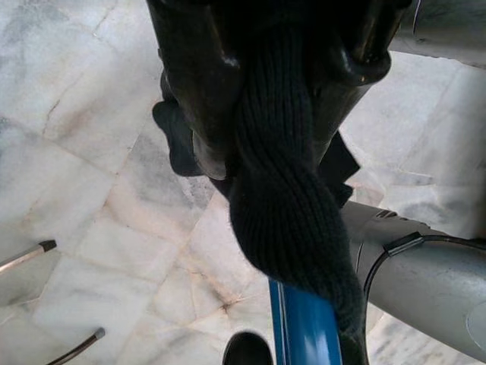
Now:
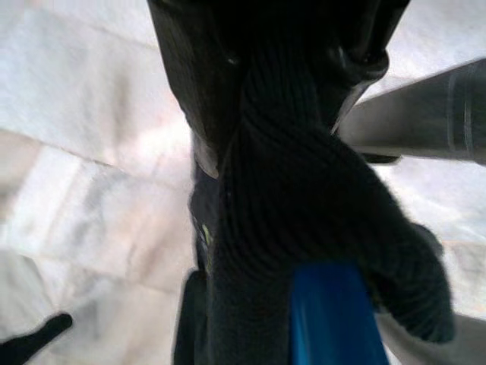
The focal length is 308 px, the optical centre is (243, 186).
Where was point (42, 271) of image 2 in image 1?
out of view
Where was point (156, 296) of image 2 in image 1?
[73, 162]
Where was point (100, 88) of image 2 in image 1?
out of view
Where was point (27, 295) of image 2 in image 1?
out of view
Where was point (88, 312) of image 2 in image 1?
out of view
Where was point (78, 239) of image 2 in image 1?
out of view
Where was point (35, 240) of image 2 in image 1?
out of view
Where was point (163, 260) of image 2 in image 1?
[89, 126]
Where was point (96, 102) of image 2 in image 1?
out of view
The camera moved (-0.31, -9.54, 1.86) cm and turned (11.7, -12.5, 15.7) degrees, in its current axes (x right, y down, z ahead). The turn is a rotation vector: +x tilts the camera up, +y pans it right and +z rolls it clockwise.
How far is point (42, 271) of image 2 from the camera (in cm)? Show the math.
Same point in image 1: out of view, so can't triangulate
Depth ≈ 80.9 cm
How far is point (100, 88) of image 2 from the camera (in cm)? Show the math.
Same point in image 1: out of view, so can't triangulate
Depth ≈ 77.5 cm
